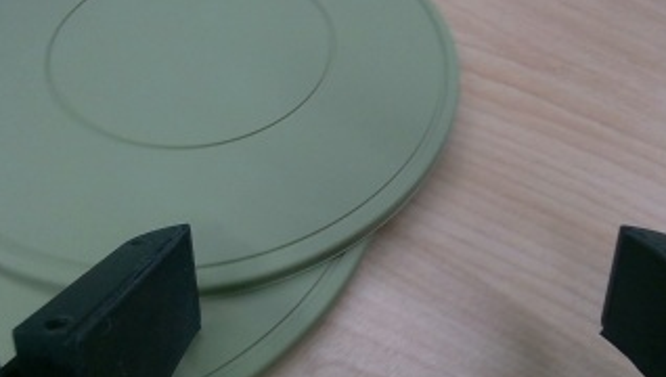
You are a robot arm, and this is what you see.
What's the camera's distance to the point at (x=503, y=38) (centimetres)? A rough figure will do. The camera is separated from the point at (x=503, y=38) by 17 centimetres.
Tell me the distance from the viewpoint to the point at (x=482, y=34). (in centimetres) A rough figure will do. The estimated depth of the point at (x=482, y=34) from the camera is 17 centimetres.
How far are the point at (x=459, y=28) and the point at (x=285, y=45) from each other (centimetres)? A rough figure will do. The real-world distance between the point at (x=459, y=28) and the point at (x=285, y=45) is approximately 7 centimetres.
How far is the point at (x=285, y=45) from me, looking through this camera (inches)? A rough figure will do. From where the picture was taken, the point at (x=285, y=45) is about 6 inches away.
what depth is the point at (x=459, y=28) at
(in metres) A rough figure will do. In camera coordinates, the point at (x=459, y=28) has a depth of 0.18 metres.
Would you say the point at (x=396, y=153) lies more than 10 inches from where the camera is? No
